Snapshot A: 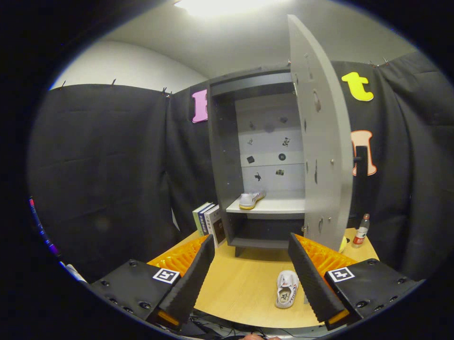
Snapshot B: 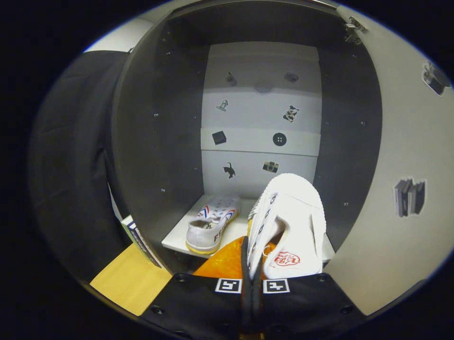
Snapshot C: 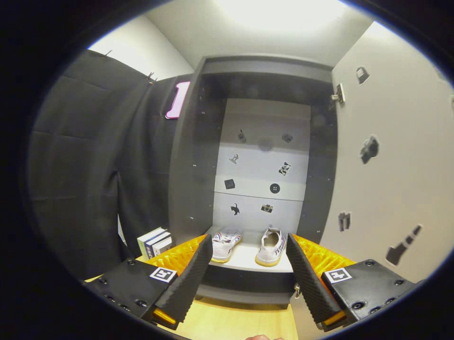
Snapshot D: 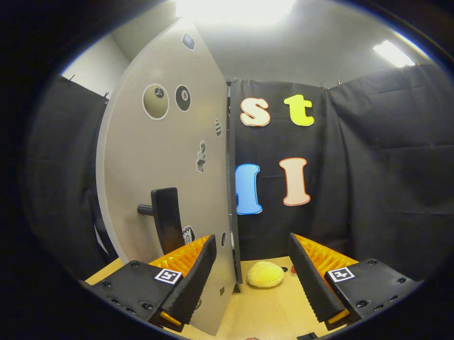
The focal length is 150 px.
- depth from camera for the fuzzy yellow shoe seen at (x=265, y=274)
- The fuzzy yellow shoe seen at (x=265, y=274) sits about 20.1 inches away.
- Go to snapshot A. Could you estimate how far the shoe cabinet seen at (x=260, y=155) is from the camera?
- The camera is 31.4 inches from the shoe cabinet seen at (x=260, y=155).
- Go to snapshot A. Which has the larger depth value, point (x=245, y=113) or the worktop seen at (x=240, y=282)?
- Point (x=245, y=113) is farther.
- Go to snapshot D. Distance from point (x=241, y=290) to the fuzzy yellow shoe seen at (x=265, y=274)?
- Around 5.6 inches, point to point.
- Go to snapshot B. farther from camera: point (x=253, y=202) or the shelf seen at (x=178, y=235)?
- I'd go with point (x=253, y=202).
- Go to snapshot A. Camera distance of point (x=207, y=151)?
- 42.2 inches.
